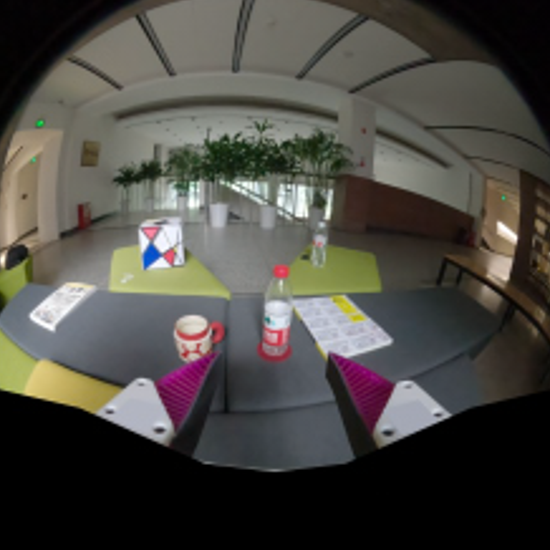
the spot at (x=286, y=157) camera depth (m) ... 3.52
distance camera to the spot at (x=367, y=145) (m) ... 3.75
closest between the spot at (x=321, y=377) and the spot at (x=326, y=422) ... spot at (x=326, y=422)
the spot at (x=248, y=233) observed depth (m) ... 3.63
